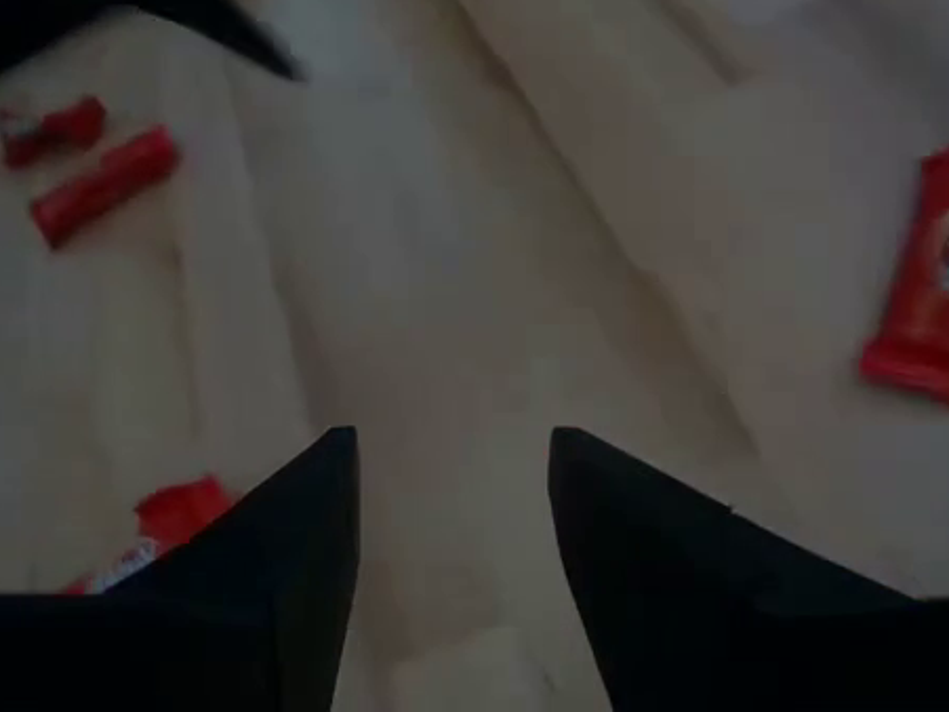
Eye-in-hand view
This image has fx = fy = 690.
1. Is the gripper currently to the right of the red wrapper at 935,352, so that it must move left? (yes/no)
No.
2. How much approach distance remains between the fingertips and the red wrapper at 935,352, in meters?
0.088 m.
